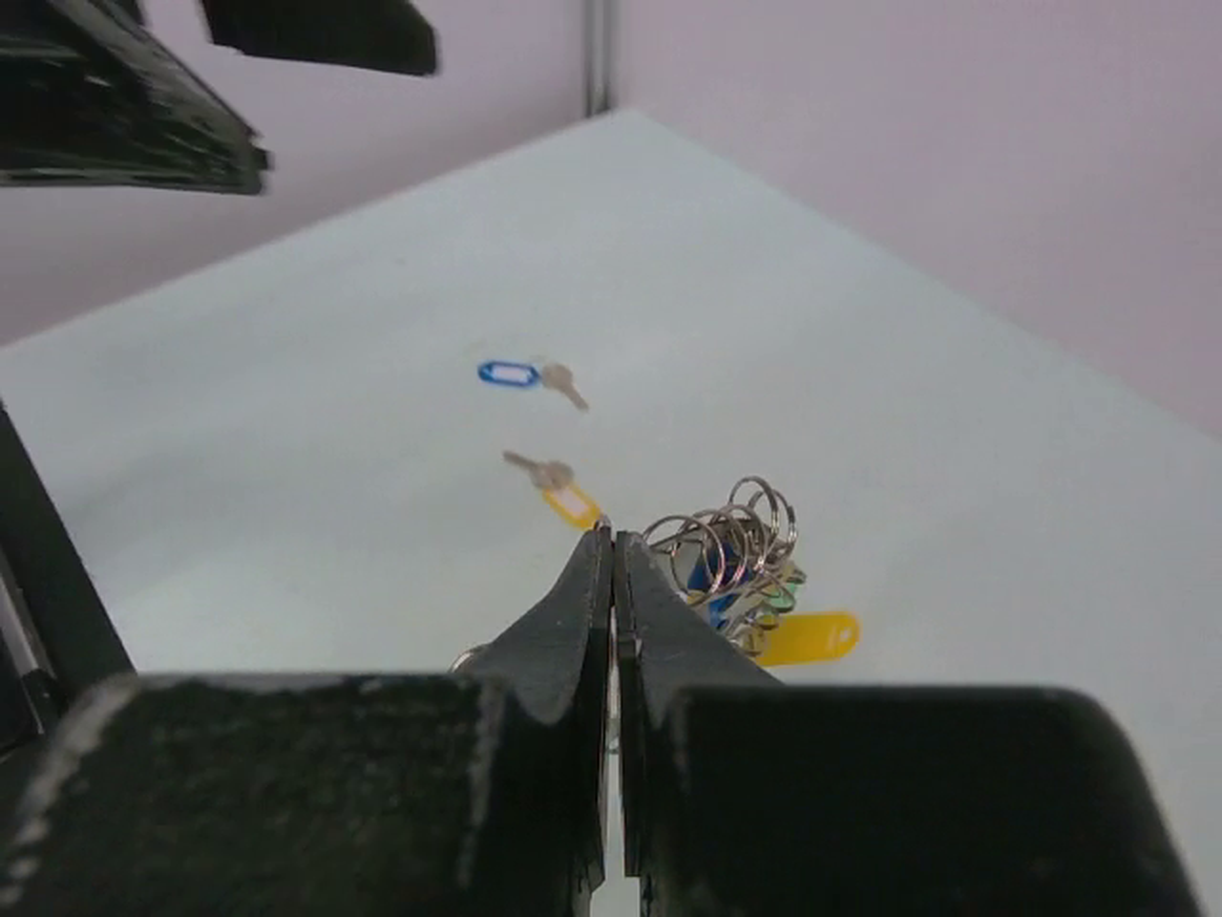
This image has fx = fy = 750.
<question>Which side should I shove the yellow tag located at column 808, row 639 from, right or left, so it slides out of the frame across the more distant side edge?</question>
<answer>Right</answer>
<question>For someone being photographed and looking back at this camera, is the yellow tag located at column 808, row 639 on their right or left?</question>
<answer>Left</answer>
